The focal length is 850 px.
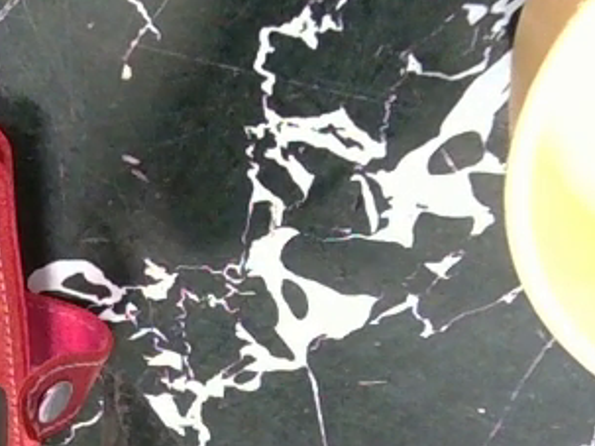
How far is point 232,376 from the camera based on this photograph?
0.189m

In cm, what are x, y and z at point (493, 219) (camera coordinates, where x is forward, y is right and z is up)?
(15.9, 3.2, 0.0)

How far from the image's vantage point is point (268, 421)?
195 millimetres

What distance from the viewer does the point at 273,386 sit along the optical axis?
18.9 cm

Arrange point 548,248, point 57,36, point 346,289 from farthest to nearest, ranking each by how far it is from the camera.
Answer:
1. point 346,289
2. point 57,36
3. point 548,248

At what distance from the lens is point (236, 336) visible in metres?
0.183

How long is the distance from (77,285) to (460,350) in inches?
3.13

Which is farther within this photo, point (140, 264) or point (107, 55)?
point (140, 264)

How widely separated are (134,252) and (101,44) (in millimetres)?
45

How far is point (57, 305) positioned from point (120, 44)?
0.063 m

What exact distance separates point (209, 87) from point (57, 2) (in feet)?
0.100

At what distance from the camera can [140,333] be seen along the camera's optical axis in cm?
18.6

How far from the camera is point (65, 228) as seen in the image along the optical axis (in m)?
0.174

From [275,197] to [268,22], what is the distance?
3.3 centimetres

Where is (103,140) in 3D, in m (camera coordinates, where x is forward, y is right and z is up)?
(0.161, -0.037, 0.016)

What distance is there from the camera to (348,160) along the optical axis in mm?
157

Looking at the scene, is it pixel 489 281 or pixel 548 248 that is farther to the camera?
pixel 489 281

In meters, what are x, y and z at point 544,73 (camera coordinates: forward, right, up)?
(0.098, 0.024, 0.015)

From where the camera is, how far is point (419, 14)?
0.141 meters

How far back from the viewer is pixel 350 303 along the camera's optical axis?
17.3cm

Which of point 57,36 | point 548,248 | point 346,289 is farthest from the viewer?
point 346,289

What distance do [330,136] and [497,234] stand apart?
0.111 ft

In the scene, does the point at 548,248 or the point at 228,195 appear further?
the point at 228,195
